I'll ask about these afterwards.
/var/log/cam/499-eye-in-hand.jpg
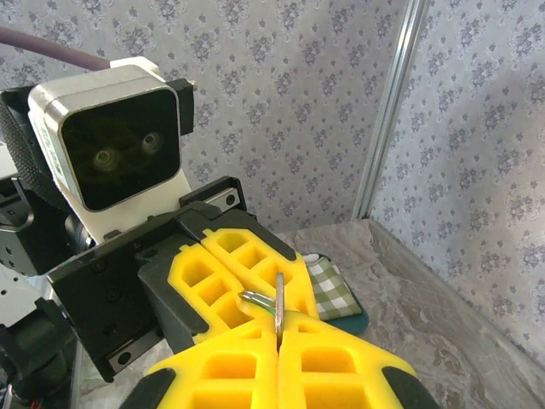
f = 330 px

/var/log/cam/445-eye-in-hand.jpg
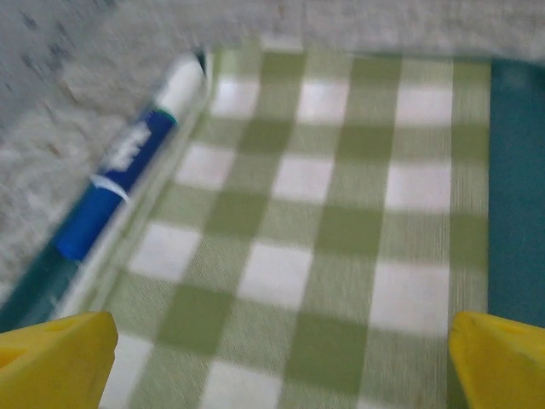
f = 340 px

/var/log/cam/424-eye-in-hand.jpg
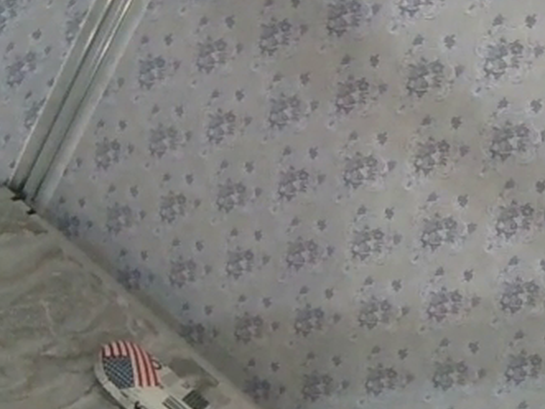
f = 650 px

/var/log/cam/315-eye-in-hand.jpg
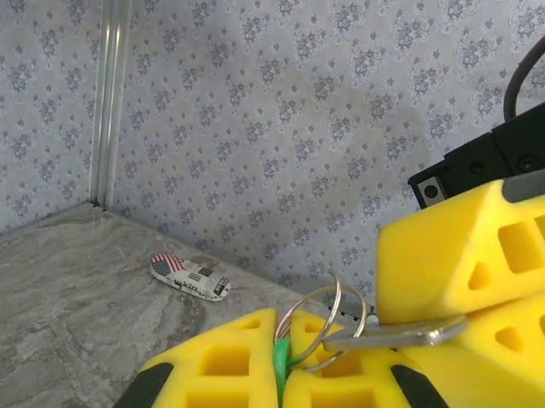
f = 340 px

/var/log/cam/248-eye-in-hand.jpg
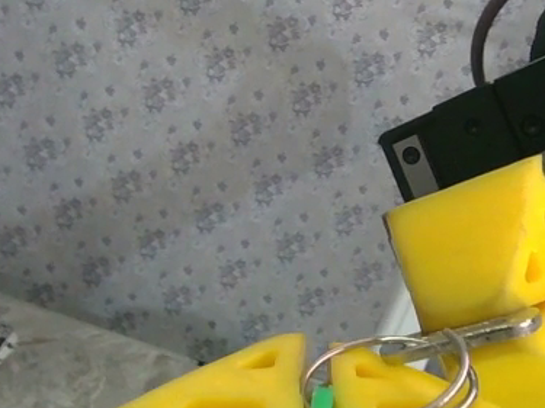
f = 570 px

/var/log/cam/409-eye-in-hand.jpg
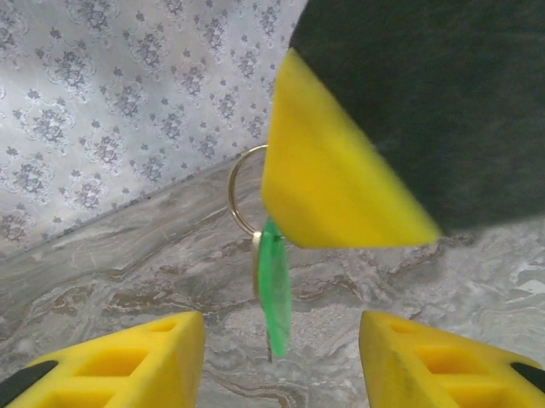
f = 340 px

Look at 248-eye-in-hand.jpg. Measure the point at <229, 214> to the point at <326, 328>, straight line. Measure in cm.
21.9 cm

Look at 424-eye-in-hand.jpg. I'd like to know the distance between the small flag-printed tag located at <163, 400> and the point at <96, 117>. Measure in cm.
40.8 cm

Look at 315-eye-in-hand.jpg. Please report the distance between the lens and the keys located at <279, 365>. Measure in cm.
6.6 cm

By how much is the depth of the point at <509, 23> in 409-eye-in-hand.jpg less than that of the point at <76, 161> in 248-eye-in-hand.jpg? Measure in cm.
71.1 cm

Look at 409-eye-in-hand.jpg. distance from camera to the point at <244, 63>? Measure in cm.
63.1 cm

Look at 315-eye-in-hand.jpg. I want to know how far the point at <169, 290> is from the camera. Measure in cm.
63.5 cm

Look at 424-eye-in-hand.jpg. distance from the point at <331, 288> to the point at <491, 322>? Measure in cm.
19.7 cm

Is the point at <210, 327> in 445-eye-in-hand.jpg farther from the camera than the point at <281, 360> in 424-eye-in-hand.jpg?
nope

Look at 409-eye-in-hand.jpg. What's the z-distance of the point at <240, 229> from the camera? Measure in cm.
51.7 cm

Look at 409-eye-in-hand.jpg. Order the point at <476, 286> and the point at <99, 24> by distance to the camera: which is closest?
the point at <476, 286>

